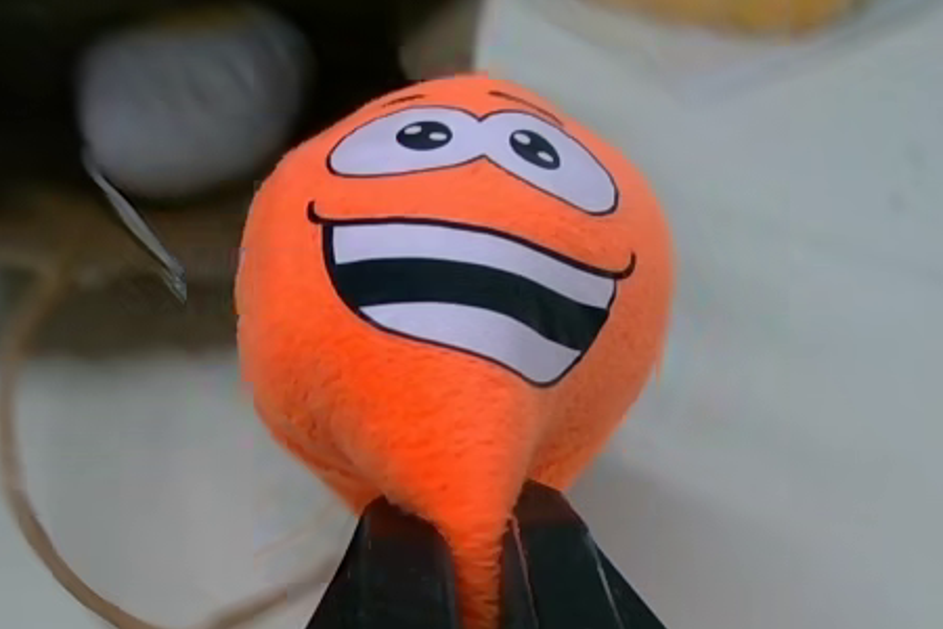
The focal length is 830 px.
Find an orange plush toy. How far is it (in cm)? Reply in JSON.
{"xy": [455, 267], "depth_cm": 9.9}
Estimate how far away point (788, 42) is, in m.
0.389
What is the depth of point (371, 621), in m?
0.069
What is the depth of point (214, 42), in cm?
20.0
